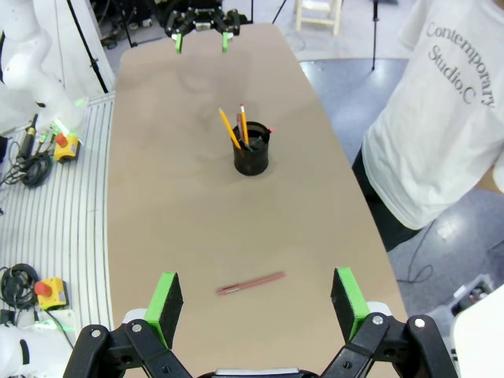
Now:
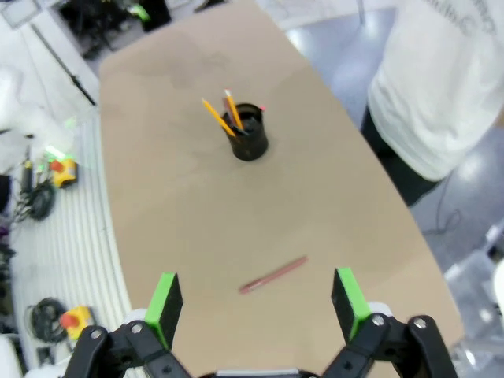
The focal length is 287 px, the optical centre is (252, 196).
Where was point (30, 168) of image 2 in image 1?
[32, 136]
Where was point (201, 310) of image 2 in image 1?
hidden
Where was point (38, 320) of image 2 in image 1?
[8, 282]
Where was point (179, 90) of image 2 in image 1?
[195, 96]
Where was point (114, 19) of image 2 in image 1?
[138, 13]
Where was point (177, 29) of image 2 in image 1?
[201, 38]
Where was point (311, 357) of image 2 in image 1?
[272, 365]
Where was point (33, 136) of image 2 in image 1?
[45, 106]
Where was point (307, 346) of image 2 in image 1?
[270, 354]
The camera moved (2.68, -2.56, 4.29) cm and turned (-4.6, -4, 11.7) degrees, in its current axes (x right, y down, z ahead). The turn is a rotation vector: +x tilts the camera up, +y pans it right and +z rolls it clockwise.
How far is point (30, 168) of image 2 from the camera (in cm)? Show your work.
Match in image 1: (32, 136)
Lens distortion: too large to triangulate
Estimated depth ≈ 89.2 cm
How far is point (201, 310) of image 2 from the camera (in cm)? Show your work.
Match in image 1: hidden, so can't triangulate
Estimated depth ≈ 51.3 cm
